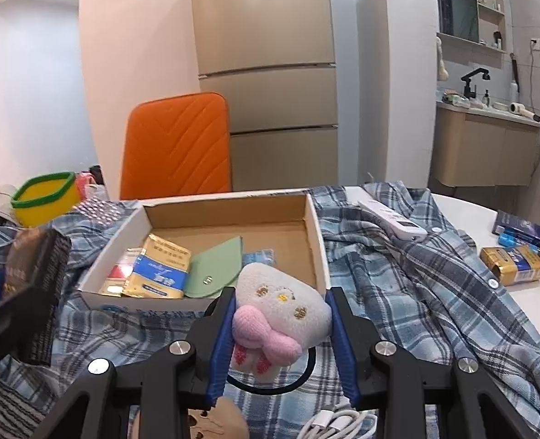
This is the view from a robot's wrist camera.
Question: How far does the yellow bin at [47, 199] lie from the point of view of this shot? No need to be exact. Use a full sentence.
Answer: Seen from the camera, the yellow bin at [47, 199] lies at a depth of 360 millimeters.

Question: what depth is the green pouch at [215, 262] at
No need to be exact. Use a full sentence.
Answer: The green pouch at [215, 262] sits 282 millimeters from the camera.

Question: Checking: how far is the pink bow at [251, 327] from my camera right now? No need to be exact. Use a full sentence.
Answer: The distance from the camera to the pink bow at [251, 327] is 98 millimeters.

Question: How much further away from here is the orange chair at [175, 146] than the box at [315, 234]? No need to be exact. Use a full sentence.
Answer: Compared with the box at [315, 234], the orange chair at [175, 146] is farther from the lens by 369 millimeters.

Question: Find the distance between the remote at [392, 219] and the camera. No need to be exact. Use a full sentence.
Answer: Relative to the camera, the remote at [392, 219] sits at a depth of 311 millimeters.

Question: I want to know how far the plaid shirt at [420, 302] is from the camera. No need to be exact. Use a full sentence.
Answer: The distance from the camera to the plaid shirt at [420, 302] is 226 millimeters.

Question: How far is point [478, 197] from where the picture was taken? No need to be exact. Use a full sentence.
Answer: The estimated depth of point [478, 197] from the camera is 1643 millimeters.

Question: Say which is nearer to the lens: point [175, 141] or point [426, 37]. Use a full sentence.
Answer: Comparing point [175, 141] and point [426, 37], the smaller distance from the camera belongs to point [175, 141].

